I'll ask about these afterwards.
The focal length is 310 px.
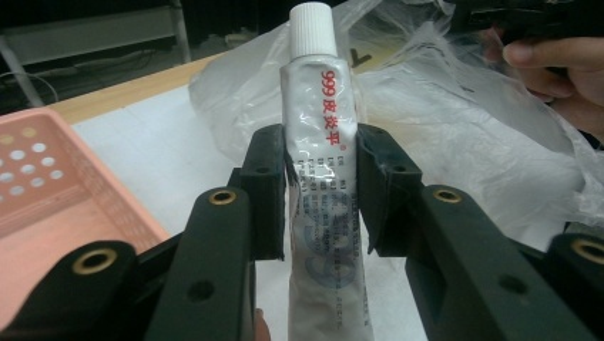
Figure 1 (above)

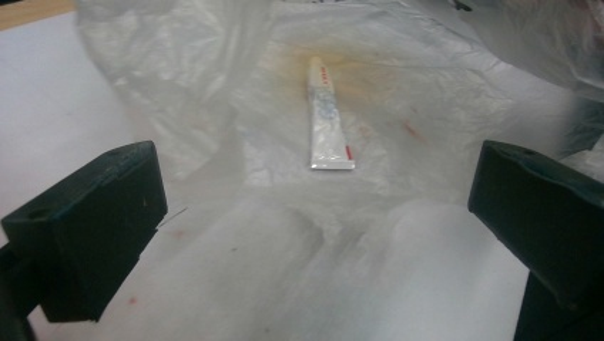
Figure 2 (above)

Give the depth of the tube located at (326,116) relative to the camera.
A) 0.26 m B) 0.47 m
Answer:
A
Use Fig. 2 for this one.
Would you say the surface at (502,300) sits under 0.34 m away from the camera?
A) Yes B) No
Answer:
A
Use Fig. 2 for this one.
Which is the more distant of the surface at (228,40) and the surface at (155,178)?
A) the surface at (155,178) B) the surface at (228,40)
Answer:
B
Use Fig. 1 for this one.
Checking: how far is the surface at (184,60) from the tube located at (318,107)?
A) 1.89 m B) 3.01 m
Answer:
A
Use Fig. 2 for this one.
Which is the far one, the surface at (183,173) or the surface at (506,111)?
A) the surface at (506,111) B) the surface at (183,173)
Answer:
A
